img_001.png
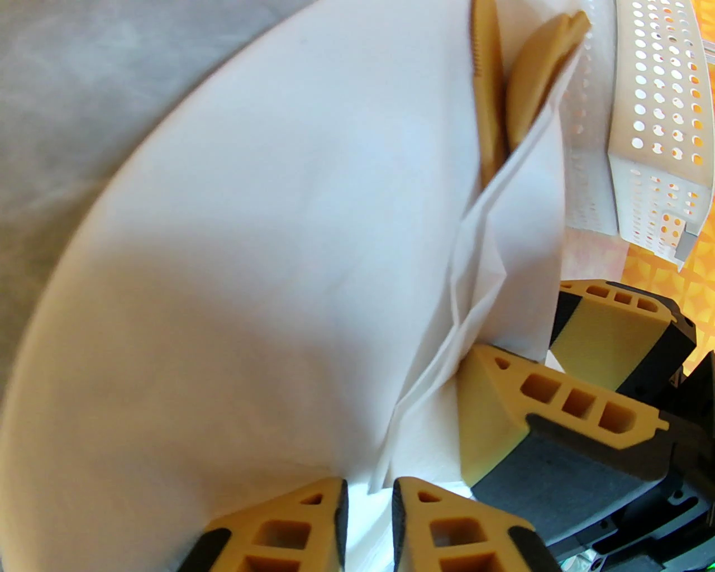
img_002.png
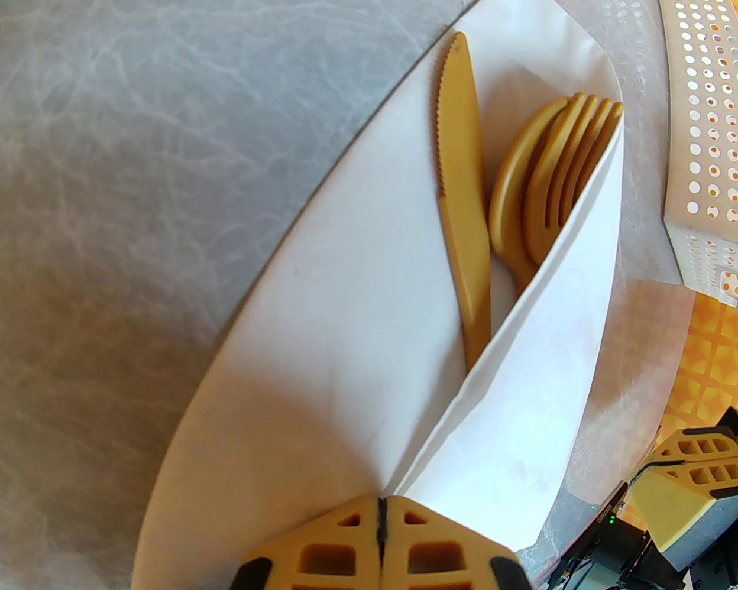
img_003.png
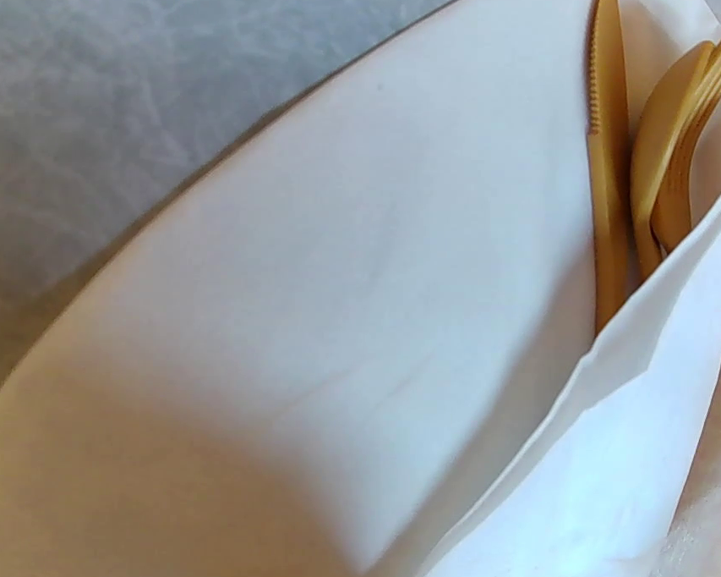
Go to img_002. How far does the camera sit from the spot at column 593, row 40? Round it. About 0.11 metres from the camera.
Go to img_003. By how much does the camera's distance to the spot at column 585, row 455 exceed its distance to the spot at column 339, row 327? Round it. About 0.03 metres further away.
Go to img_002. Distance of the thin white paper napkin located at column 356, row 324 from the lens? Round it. Its depth is about 0.07 metres.
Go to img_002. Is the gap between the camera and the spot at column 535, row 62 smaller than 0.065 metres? no
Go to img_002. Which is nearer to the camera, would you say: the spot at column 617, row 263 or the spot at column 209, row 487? I'd say the spot at column 209, row 487.
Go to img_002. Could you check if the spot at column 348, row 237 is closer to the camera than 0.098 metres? yes
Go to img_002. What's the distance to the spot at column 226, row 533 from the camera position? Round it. 0.06 metres or so.
